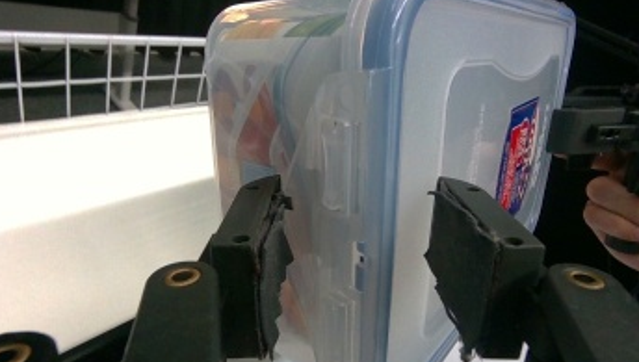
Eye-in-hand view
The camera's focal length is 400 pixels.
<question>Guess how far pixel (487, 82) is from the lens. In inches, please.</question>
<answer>5.9</answer>
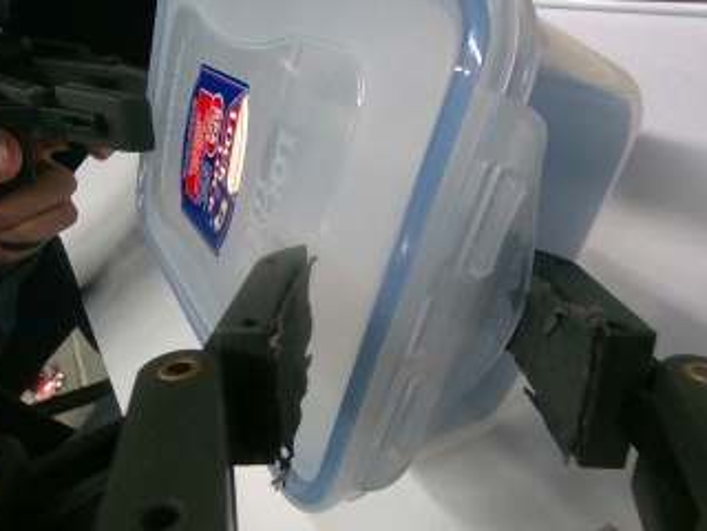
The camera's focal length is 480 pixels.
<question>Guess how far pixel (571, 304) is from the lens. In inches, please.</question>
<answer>3.0</answer>
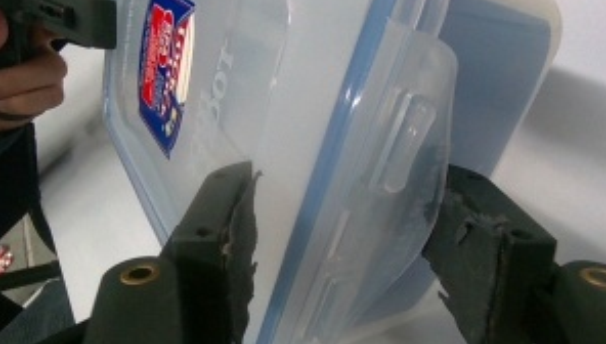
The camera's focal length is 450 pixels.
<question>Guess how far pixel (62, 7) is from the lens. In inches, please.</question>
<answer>7.9</answer>
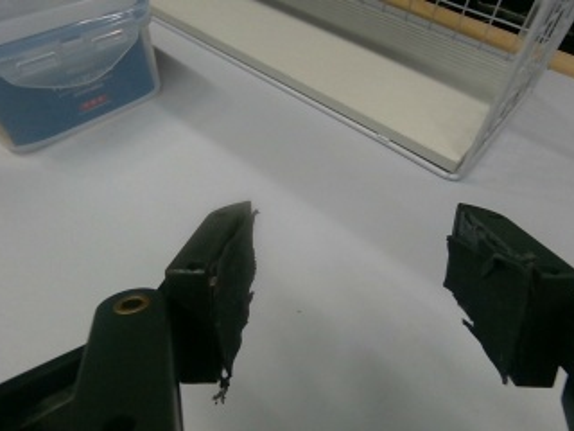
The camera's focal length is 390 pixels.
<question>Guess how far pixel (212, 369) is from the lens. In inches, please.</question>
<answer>3.0</answer>
